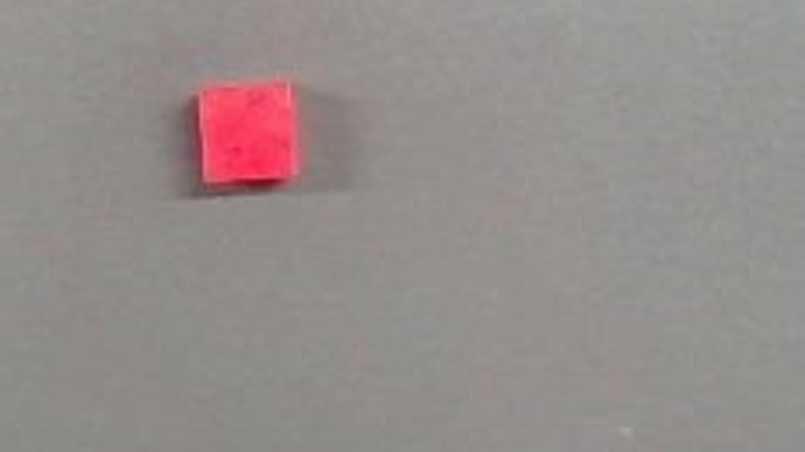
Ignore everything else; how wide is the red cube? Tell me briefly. The physical width of the red cube comes out to 36 mm.
